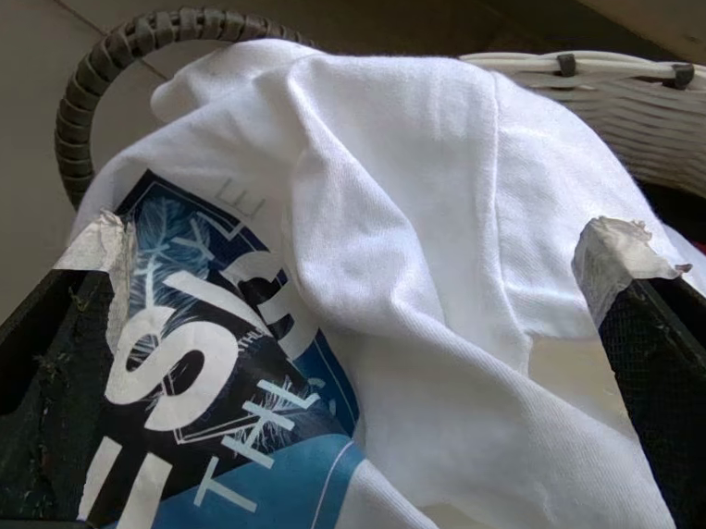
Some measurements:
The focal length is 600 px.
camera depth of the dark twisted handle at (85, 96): 0.204 m
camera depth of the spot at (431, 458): 0.139 m
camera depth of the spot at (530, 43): 0.569 m
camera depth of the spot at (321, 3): 0.608 m
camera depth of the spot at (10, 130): 0.646 m
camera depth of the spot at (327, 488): 0.141 m
